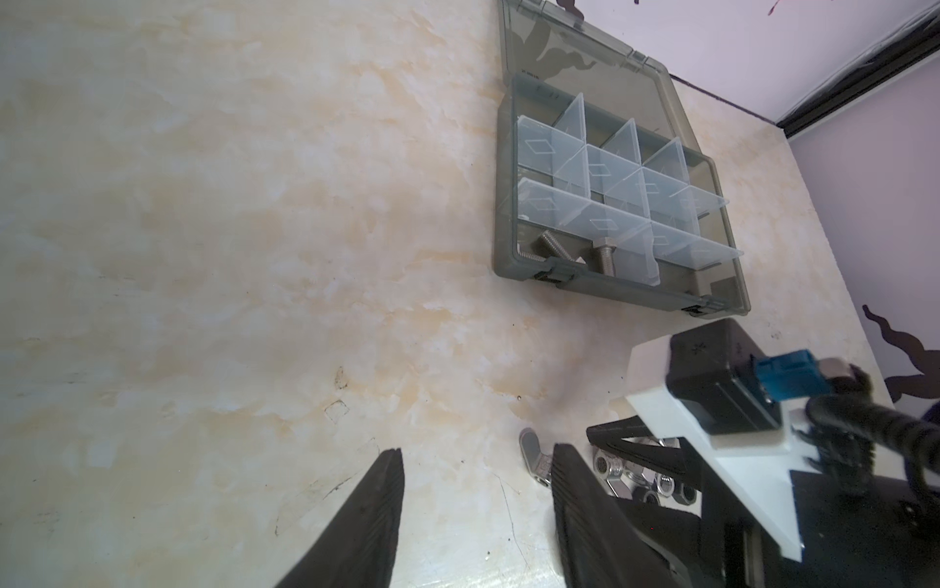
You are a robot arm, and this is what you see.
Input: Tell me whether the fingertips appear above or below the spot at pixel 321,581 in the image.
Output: In the image, the fingertips are above the spot at pixel 321,581.
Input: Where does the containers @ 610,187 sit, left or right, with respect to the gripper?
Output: Going by the photo, right.
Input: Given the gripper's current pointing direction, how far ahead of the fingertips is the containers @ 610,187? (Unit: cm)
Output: Estimated 32.2 centimetres.
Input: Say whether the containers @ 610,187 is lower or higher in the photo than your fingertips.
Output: The containers @ 610,187 is higher in the photo.
